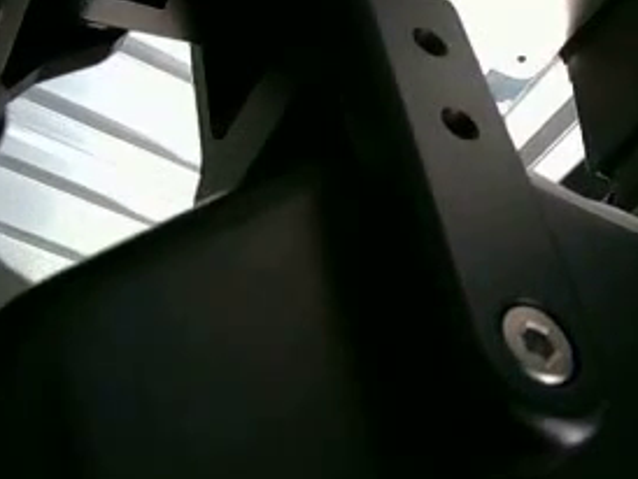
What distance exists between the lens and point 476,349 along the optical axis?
0.218 ft

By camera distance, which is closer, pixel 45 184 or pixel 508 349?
pixel 508 349

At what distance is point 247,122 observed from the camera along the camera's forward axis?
4.26 inches

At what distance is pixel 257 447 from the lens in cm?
6.4

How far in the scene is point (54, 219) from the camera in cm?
38.4

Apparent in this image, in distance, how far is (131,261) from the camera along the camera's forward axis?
2.78 inches

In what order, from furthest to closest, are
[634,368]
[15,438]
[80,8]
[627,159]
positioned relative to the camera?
[627,159], [80,8], [634,368], [15,438]

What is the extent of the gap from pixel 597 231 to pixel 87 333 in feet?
0.17

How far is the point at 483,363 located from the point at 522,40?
0.11 m

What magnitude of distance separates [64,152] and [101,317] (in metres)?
0.30

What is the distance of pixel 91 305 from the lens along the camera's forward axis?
0.07 metres

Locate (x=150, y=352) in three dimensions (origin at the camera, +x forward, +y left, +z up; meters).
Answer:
(0.066, 0.011, -0.007)

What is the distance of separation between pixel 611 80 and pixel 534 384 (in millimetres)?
95

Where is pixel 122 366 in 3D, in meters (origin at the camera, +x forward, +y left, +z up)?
(0.064, 0.013, -0.008)

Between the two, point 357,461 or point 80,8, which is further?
point 80,8

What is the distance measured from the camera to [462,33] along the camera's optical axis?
0.311 feet

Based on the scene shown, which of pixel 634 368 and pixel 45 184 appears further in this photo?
pixel 45 184

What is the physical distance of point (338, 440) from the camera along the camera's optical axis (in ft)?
0.22

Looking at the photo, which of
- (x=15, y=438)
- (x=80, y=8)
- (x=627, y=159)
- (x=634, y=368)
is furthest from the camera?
(x=627, y=159)

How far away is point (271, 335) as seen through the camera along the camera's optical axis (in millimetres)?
71

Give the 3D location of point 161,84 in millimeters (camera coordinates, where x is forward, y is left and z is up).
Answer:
(326, 54, 54)

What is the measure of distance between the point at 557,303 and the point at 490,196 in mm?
11

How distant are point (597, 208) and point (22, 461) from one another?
6.3 centimetres
